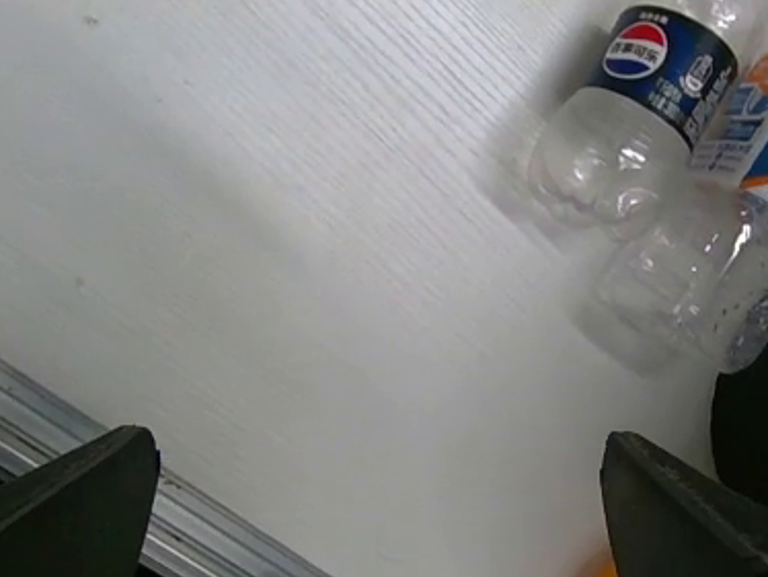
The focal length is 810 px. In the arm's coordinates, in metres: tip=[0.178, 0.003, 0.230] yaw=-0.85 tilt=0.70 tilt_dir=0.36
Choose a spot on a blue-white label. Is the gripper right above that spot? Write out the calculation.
Blue-white label: pixel (668, 62)
Going straight down, the gripper lands at: (251, 280)
Error right in the image ≈ 0.163 m
Error up in the image ≈ 0.091 m
Image right, in the arm's axes = (cos(yaw), sin(yaw)) = (cos(-0.85), sin(-0.85)) = (0.660, -0.751)
Image up, in the arm's axes = (-sin(yaw), cos(yaw)) = (0.751, 0.660)
Move = error right × image right + error up × image up = 0.163 × (0.660, -0.751) + 0.091 × (0.751, 0.660) = (0.176, -0.062) m
Goal = tip + move = (0.178, 0.003) + (0.176, -0.062) = (0.354, -0.059) m
Length of the move = √(0.176² + (-0.062)²) = 0.187 m
Lined up (within 0.02 m)? 0.187 ≥ 0.02, so no
